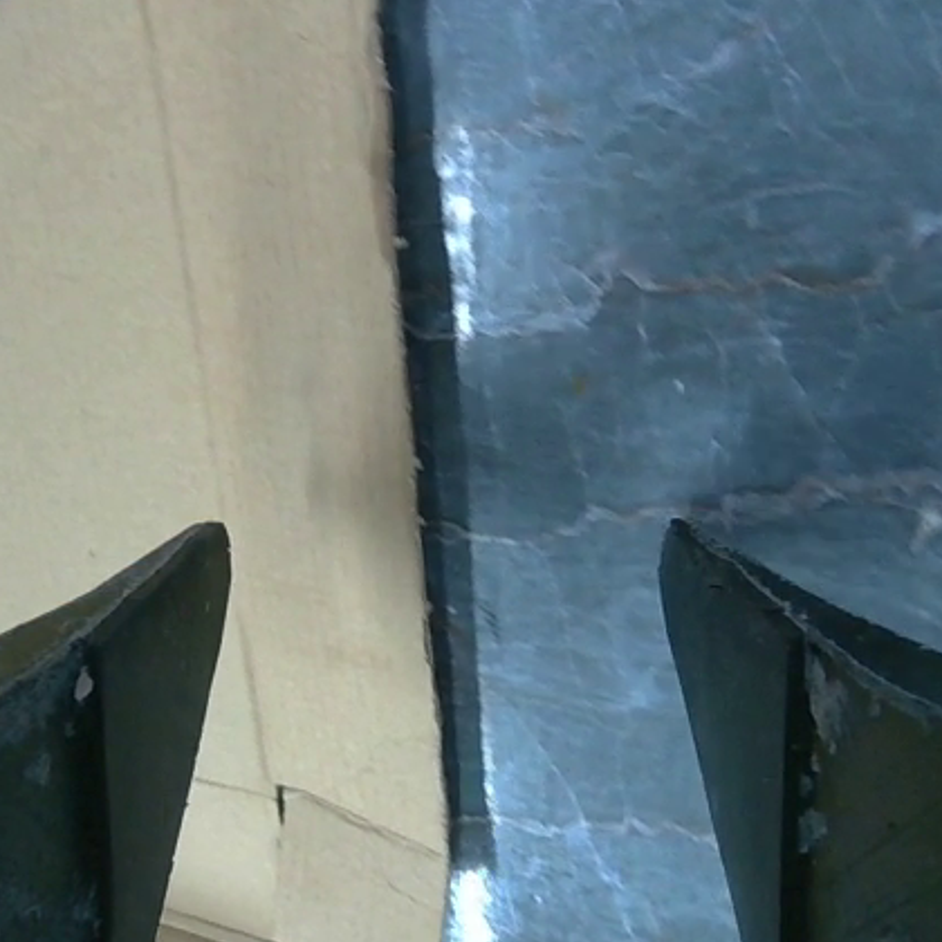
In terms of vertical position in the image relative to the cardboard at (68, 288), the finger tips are further down.
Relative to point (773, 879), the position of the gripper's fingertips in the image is higher.
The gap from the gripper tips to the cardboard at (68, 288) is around 9.8 cm.
